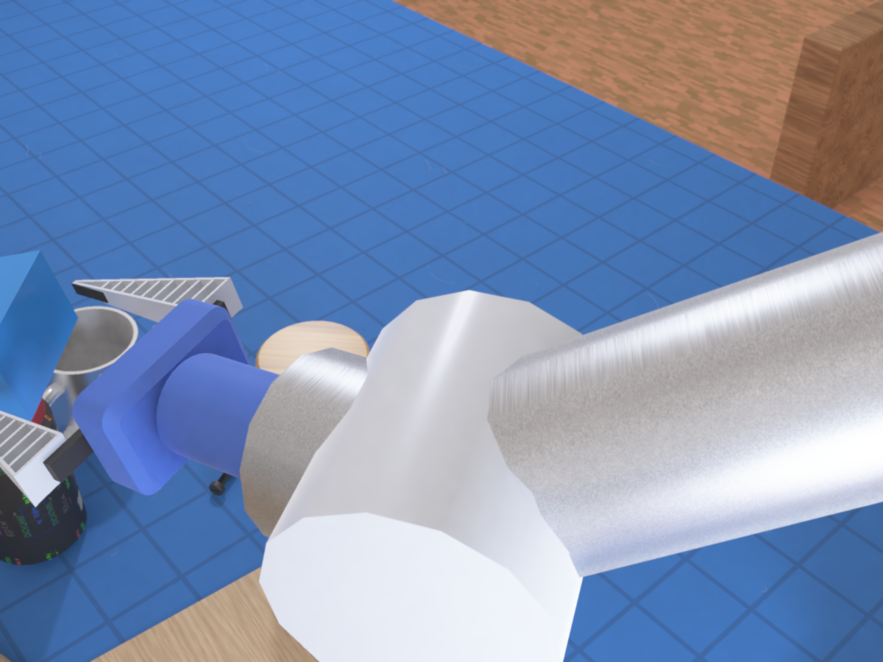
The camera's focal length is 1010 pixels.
Of the surface at column 646, row 410 and the surface at column 583, row 43, nearest the camera position is the surface at column 646, row 410.
The z-distance from the camera to the surface at column 494, row 440 is 13.0 inches.
As far as I can tell, the surface at column 878, row 67 is 91.8 inches from the camera.
Of the surface at column 13, row 287 and the surface at column 324, row 631, the shallower in depth is the surface at column 324, row 631.
The 3D distance between the surface at column 878, row 67 and the surface at column 494, row 440 comes to 91.4 inches.
